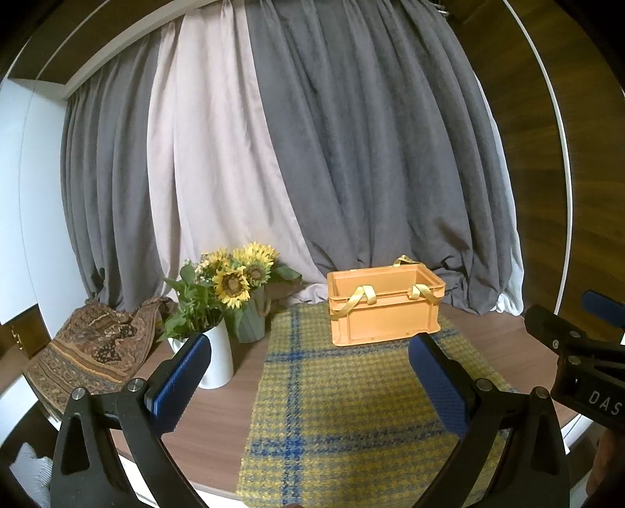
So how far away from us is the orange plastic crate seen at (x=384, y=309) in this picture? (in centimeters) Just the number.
54.7
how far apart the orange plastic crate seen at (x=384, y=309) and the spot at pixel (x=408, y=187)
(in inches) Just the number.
15.9
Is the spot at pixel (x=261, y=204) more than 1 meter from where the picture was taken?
No.
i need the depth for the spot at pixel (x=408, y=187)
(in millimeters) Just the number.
692
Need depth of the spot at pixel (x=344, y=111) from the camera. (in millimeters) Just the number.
585
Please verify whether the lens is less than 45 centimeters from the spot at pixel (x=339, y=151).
No.
